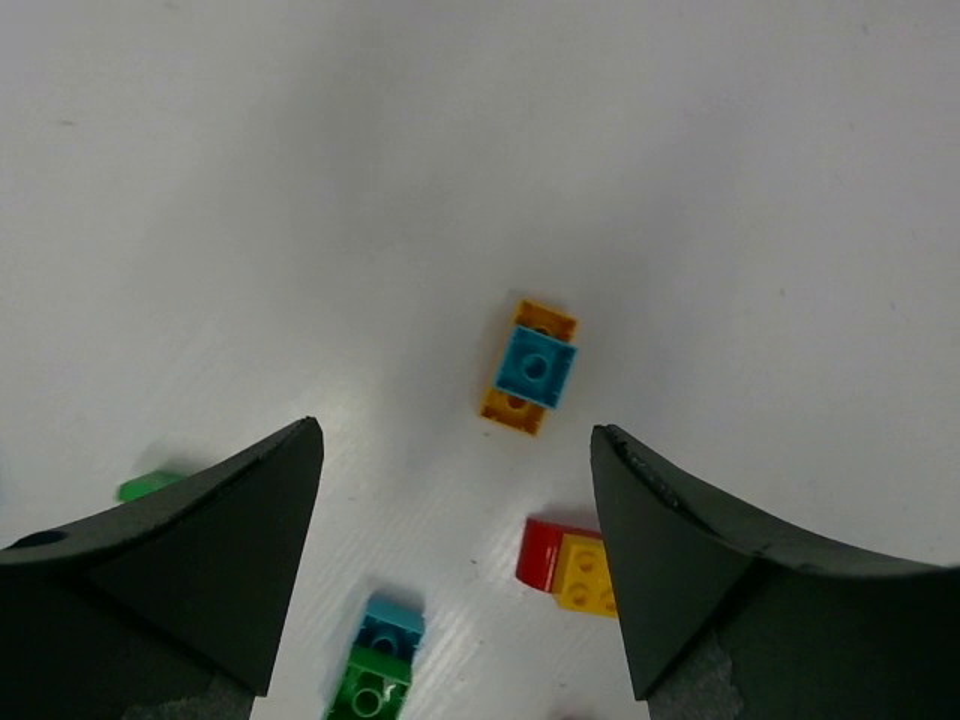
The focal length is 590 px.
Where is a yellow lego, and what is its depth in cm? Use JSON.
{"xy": [581, 588], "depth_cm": 27.3}
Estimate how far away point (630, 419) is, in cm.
31.9
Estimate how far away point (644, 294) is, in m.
0.32
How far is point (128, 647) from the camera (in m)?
0.07
